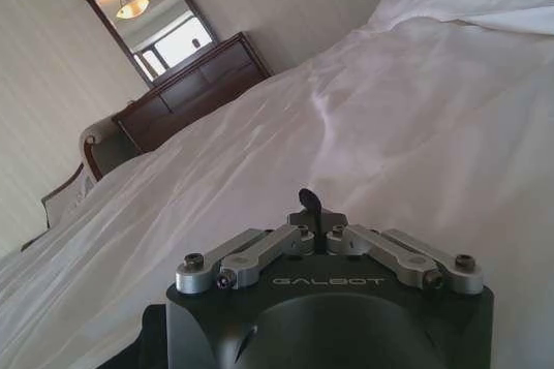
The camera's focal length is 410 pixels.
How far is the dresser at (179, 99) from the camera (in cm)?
299.6
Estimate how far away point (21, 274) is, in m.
0.766
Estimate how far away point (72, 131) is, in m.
3.395
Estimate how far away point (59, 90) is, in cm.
331.7
